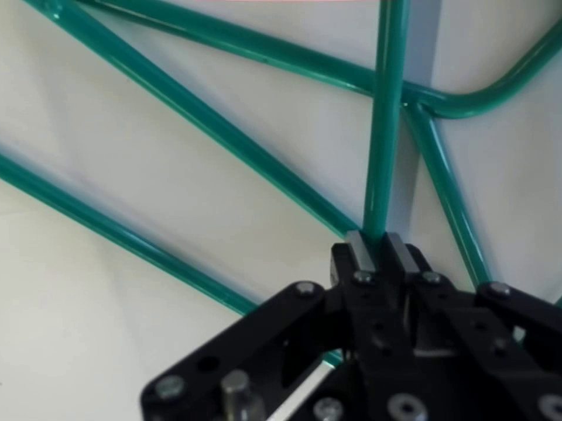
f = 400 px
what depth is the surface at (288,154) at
roughly 157 mm
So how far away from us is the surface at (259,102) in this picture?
roughly 148 mm
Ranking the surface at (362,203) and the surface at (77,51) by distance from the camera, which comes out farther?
the surface at (362,203)
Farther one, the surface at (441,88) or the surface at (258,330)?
the surface at (441,88)
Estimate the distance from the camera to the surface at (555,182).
roughly 164 mm
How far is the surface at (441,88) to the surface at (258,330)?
roughly 109 mm
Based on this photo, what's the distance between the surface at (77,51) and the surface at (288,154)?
roughly 81 mm
